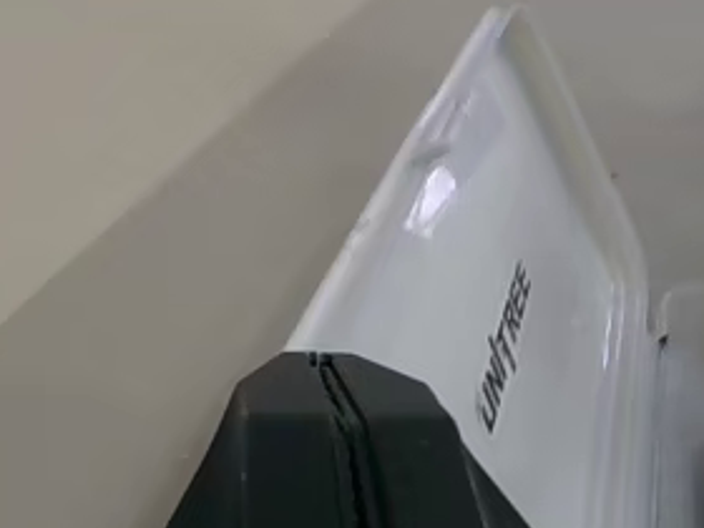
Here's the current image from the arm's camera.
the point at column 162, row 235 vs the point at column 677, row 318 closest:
point at column 677, row 318
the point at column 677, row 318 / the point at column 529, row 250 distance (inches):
3
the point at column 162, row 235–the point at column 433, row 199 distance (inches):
7
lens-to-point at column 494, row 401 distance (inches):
7
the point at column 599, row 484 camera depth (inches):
8
